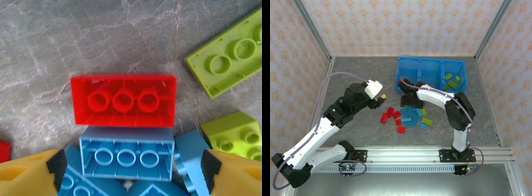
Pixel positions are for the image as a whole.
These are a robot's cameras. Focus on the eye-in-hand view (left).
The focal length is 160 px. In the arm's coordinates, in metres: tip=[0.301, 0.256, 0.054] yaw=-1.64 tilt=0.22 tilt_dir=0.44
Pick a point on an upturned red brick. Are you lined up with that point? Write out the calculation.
Upturned red brick: pixel (124, 100)
Going straight down, the gripper lands at: (135, 144)
Error right in the image ≈ -0.008 m
Error up in the image ≈ 0.029 m
Image right, in the arm's axes = (cos(yaw), sin(yaw)) = (cos(-1.64), sin(-1.64)) = (-0.069, -0.998)
Image up, in the arm's axes = (-sin(yaw), cos(yaw)) = (0.998, -0.069)
Move = error right · image right + error up · image up = -0.008 · (-0.069, -0.998) + 0.029 · (0.998, -0.069) = (0.029, 0.006) m
New position = tip + move = (0.301, 0.256) + (0.029, 0.006) = (0.330, 0.262) m
Length of the move = √(0.029² + 0.006²) = 0.030 m
Lined up (within 0.02 m)? 0.030 ≥ 0.02, so no
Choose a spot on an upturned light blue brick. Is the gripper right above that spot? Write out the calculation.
Upturned light blue brick: pixel (126, 158)
Going straight down, the gripper lands at: (135, 144)
Error right in the image ≈ -0.006 m
Error up in the image ≈ -0.014 m
Image right, in the arm's axes = (cos(yaw), sin(yaw)) = (cos(-1.64), sin(-1.64)) = (-0.069, -0.998)
Image up, in the arm's axes = (-sin(yaw), cos(yaw)) = (0.998, -0.069)
Move = error right · image right + error up · image up = -0.006 · (-0.069, -0.998) + (-0.014) · (0.998, -0.069) = (-0.014, 0.007) m
New position = tip + move = (0.301, 0.256) + (-0.014, 0.007) = (0.287, 0.263) m
Length of the move = √((-0.014)² + 0.007²) = 0.016 m
Lined up (within 0.02 m)? 0.016 < 0.02, so yes
